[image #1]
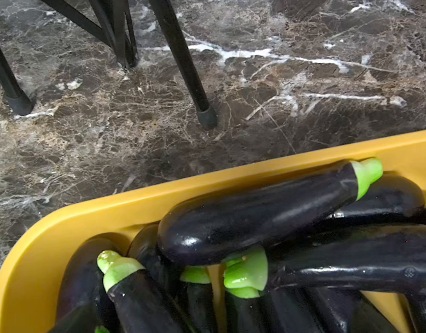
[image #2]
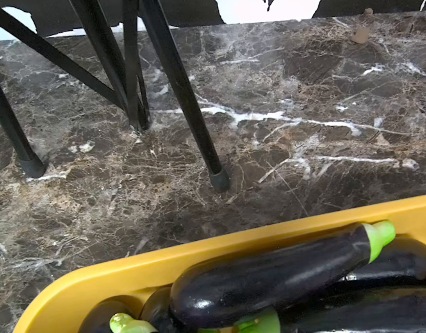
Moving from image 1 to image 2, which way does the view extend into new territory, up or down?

Up.

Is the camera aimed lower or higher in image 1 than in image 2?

Lower.

